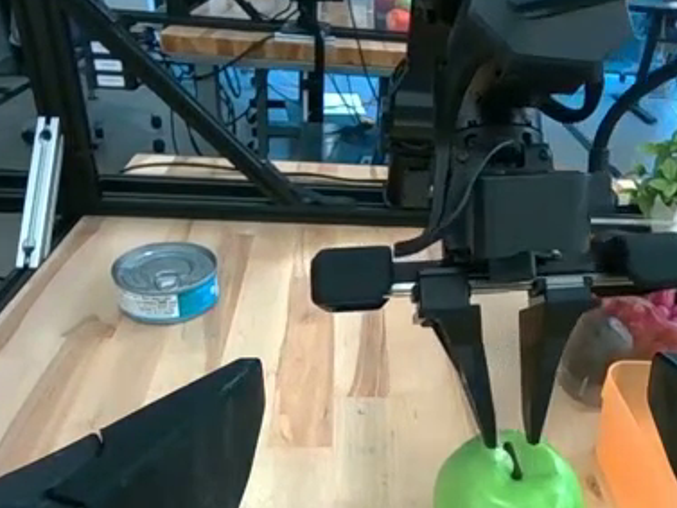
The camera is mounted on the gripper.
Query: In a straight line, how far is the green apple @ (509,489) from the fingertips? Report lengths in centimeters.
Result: 20.5 centimeters
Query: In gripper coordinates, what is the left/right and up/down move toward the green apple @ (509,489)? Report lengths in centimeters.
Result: right 3.6 centimeters and down 14.2 centimeters
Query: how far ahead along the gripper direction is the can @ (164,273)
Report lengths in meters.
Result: 0.369 meters
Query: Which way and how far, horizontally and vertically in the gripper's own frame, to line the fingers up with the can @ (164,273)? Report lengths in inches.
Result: left 8.8 inches and down 4.2 inches
